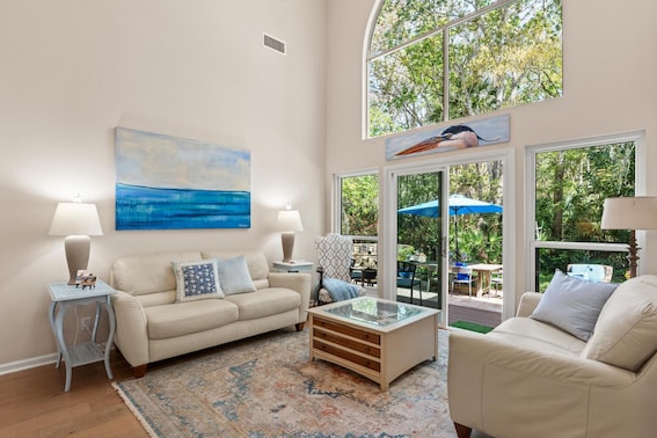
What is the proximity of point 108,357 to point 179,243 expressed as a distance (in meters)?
1.42

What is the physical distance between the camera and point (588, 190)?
10.6 ft

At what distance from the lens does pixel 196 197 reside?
157 inches

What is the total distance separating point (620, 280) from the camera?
9.95 feet

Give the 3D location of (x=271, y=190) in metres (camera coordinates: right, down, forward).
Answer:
(-0.78, -0.39, 4.76)

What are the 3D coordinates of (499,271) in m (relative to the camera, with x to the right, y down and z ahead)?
(1.85, 0.57, 3.74)

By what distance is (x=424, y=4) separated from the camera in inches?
178

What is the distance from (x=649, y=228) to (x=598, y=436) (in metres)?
1.64

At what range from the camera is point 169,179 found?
12.4 feet

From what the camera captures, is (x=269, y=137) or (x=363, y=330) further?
(x=269, y=137)

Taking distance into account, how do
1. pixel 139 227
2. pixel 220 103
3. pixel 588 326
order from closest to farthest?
pixel 588 326, pixel 139 227, pixel 220 103

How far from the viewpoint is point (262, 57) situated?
184 inches

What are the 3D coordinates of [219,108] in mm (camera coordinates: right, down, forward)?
(-1319, -1338, 4227)

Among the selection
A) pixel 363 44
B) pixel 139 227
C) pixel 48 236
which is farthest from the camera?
pixel 363 44

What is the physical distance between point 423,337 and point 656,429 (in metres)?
1.59

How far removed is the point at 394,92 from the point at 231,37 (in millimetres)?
2224

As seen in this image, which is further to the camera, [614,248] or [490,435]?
[614,248]

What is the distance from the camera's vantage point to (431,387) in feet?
8.47

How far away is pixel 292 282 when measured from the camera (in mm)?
3961

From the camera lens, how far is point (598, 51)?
308cm

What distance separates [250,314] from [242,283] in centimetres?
44

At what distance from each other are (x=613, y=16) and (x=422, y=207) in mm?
2456
